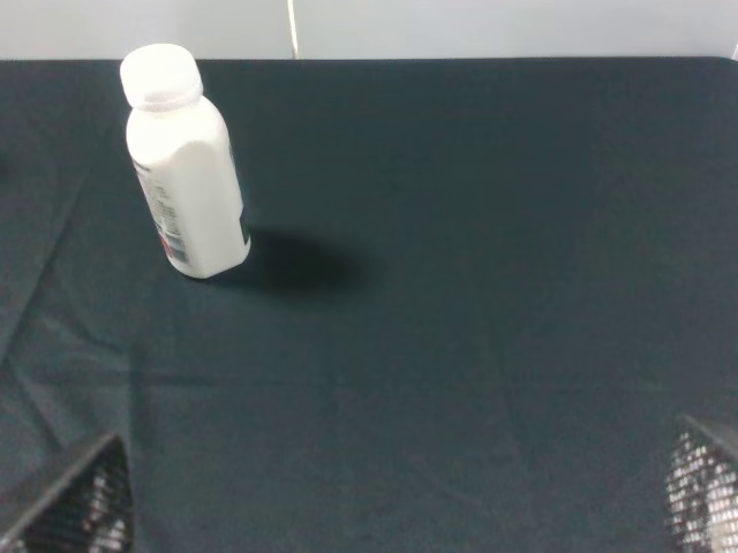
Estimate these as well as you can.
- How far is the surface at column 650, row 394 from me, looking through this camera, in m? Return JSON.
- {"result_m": 0.422}
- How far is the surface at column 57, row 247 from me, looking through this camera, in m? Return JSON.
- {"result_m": 0.505}
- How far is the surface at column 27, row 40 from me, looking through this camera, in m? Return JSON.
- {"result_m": 0.684}
